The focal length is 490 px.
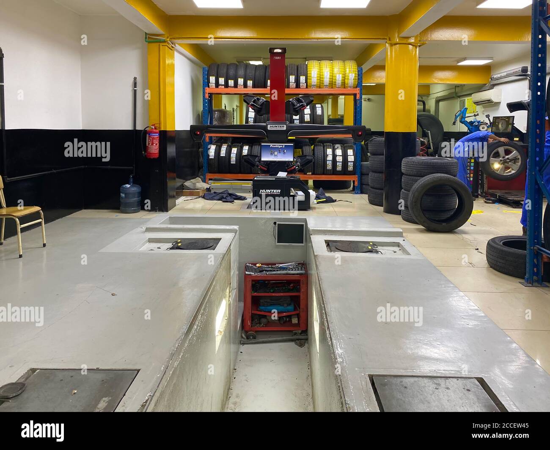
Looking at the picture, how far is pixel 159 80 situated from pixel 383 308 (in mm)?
5256

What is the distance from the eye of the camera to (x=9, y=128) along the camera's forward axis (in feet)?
17.8

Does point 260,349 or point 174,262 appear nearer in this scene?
point 174,262

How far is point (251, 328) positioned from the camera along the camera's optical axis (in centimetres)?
629

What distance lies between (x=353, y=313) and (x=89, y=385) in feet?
5.23

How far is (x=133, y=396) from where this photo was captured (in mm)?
2035

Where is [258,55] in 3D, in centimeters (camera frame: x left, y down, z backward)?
(39, -399, -1142)

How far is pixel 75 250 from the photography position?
15.5ft

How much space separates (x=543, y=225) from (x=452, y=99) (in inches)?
523

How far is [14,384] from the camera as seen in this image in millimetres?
2131

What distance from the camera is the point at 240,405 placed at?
177 inches

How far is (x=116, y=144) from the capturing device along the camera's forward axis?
7246 mm

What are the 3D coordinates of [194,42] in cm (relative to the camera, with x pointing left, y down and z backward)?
(123, -278, -740)

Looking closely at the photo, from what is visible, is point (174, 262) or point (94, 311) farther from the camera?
point (174, 262)

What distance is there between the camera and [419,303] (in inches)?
128

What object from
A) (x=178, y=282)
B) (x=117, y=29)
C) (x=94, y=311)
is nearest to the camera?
(x=94, y=311)

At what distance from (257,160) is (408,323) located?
202 inches

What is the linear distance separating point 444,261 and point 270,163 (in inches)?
138

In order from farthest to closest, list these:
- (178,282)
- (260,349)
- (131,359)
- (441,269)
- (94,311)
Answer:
1. (260,349)
2. (441,269)
3. (178,282)
4. (94,311)
5. (131,359)

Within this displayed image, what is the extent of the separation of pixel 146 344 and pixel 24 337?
71 centimetres

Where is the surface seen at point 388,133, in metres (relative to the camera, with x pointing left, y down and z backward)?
(-1.72, -1.39, -7.38)

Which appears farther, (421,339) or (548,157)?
(548,157)

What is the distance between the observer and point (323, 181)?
10.2 m
